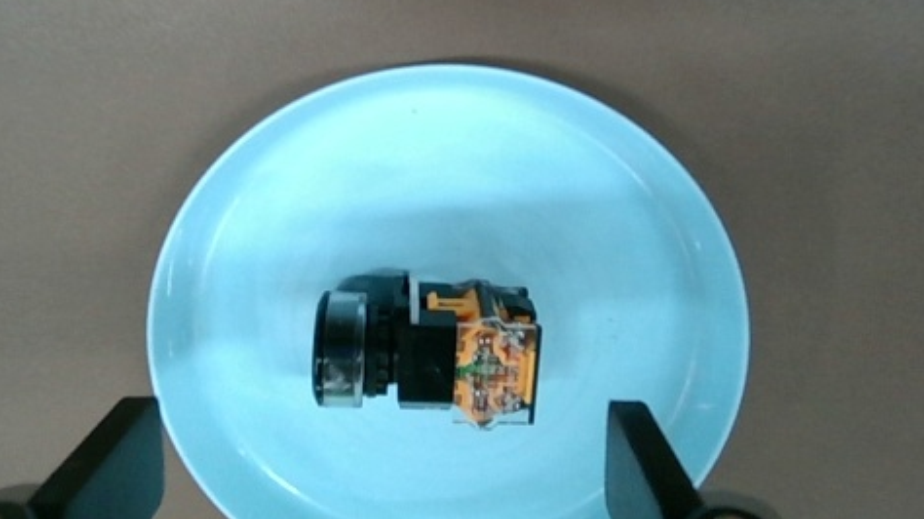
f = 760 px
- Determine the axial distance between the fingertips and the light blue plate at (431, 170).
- 0.072 meters along the approach axis.
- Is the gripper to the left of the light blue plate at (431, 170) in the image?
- Yep.
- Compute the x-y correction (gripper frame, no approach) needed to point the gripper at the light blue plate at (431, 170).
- Move 0.010 meters right and 0.051 meters up.
